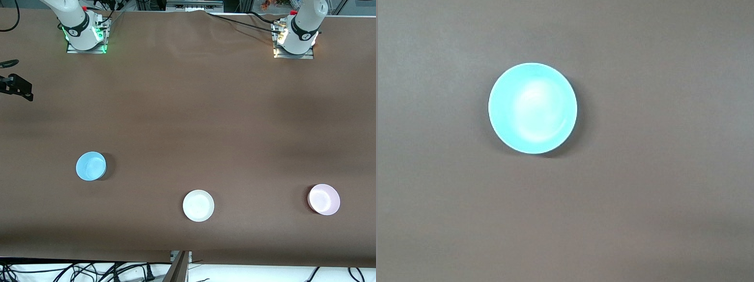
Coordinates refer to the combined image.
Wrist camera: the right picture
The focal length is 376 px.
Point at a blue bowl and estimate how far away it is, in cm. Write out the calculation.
Location: (533, 109)
Edge pixels: (532, 63), (532, 154)
Apparent size = 154 − 63 = 91 px
Physical size ≈ 12.2 cm
Depth = focal length × physical size ÷ apparent size = 376 × 12.2 ÷ 91 = 50.4 cm
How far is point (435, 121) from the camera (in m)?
0.54
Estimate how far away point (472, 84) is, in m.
0.53
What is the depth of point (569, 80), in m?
0.53
